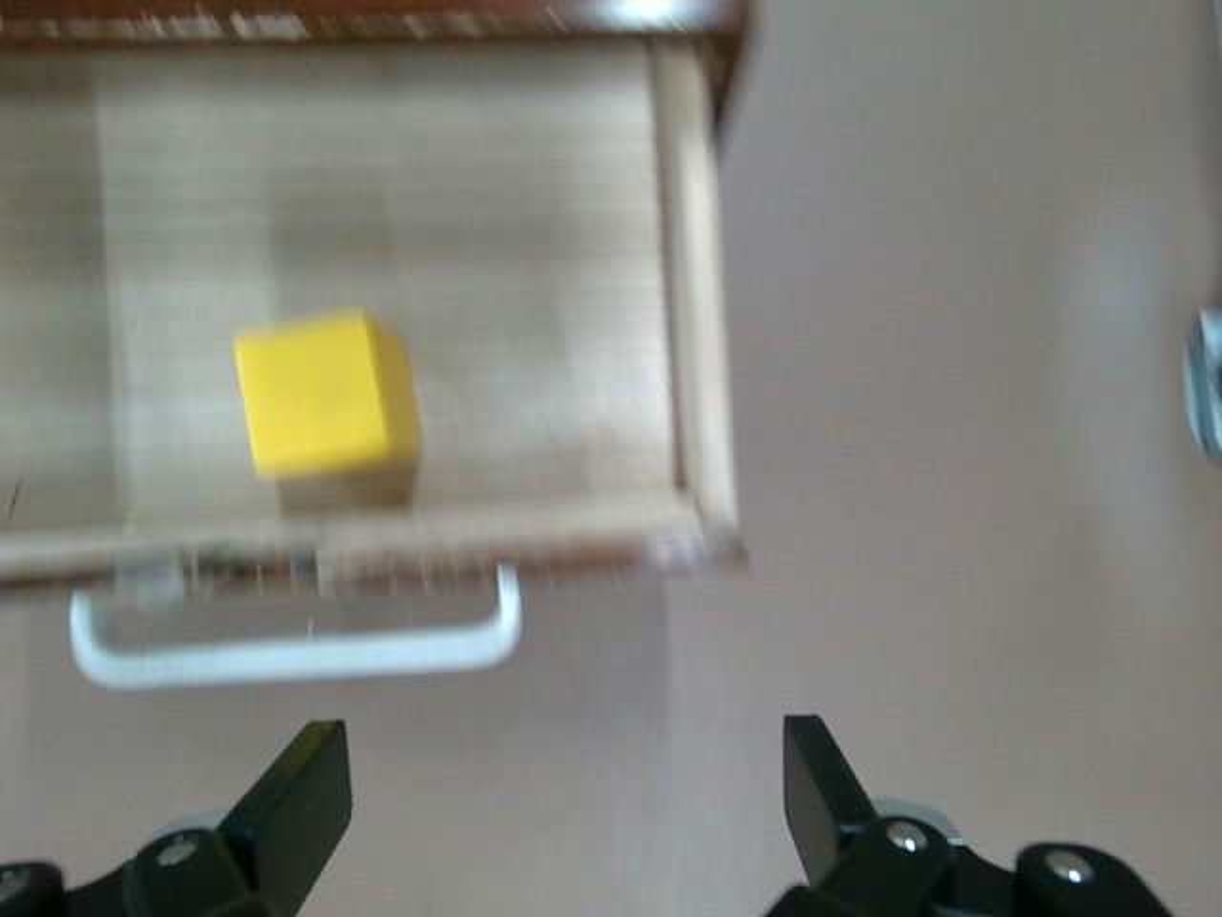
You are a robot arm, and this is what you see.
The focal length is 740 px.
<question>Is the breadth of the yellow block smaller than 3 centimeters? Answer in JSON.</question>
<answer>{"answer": false}</answer>
